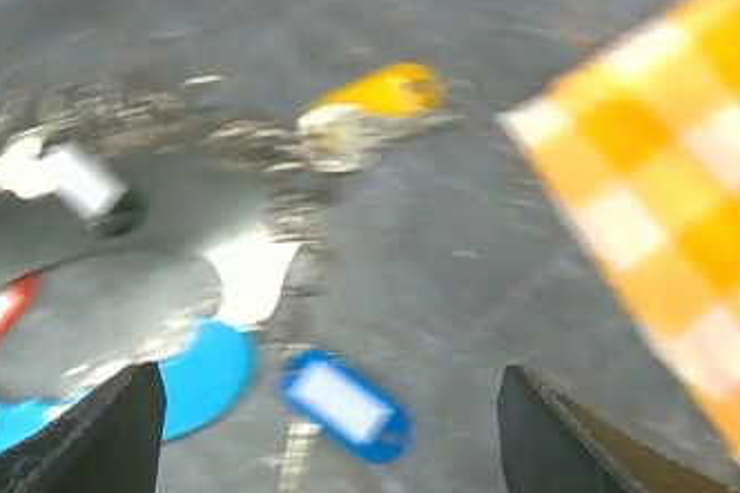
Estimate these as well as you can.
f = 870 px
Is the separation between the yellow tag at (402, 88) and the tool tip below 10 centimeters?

no

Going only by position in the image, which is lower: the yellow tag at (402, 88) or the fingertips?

the fingertips

